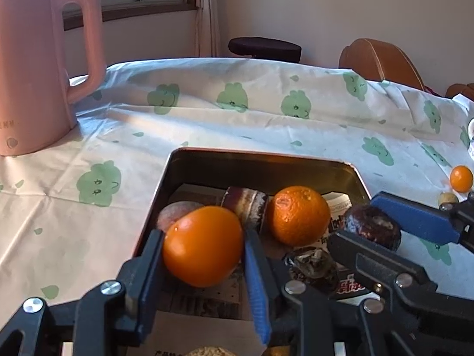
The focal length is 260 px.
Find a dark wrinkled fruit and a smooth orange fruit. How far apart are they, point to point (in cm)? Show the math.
Dark wrinkled fruit: pixel (366, 221), depth ≈ 11.4 cm
Smooth orange fruit: pixel (203, 245), depth ≈ 10.1 cm
Offset across the image ≈ 8.2 cm
Depth offset = 11.4 − 10.1 = 1.3 cm
Distance = √(offset across the image² + depth offset²) = √(8.2² + 1.3²) = 8.3 cm
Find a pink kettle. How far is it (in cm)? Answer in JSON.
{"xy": [28, 94], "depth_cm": 25.6}
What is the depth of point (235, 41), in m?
1.926
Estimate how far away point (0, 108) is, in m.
0.243
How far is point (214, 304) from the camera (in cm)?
14.6
